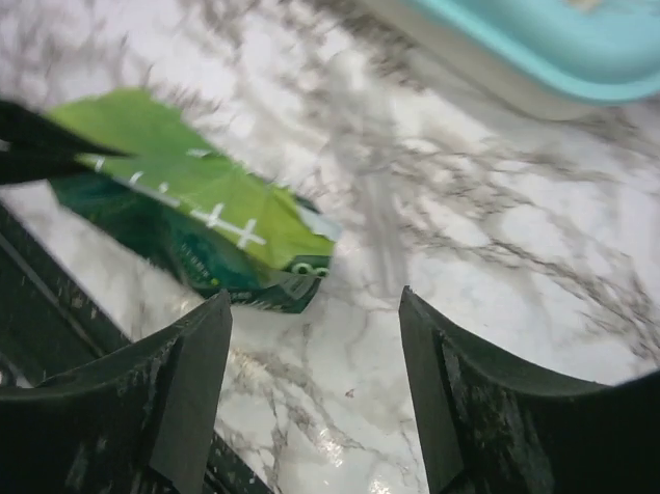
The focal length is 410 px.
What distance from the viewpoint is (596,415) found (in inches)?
1.75

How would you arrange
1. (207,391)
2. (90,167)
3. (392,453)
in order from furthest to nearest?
(392,453) → (90,167) → (207,391)

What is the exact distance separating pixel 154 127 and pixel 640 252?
425 millimetres

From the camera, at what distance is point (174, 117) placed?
30.0cm

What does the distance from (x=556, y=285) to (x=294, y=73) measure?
1.098 ft

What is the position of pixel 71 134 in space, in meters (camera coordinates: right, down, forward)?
(-0.138, -0.060, 0.216)

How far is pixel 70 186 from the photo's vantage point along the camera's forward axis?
0.249 metres

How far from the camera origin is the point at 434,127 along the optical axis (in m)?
0.408

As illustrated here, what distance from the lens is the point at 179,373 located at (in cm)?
9.7

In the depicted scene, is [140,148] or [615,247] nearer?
[140,148]

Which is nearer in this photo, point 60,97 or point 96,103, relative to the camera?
point 96,103

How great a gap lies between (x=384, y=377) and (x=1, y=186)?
306 millimetres

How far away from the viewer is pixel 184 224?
0.837 ft

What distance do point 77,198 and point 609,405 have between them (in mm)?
293

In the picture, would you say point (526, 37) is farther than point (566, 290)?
No

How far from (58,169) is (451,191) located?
31.7 centimetres

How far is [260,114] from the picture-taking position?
426 millimetres

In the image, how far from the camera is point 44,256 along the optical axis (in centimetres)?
41.7

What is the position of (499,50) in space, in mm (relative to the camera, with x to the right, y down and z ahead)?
(132, -154, 315)

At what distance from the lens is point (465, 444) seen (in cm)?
7.9

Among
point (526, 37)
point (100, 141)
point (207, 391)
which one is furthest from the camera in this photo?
point (526, 37)

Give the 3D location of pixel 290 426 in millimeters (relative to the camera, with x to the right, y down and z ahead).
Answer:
(-36, 161, 365)

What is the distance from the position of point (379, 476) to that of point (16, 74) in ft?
1.880
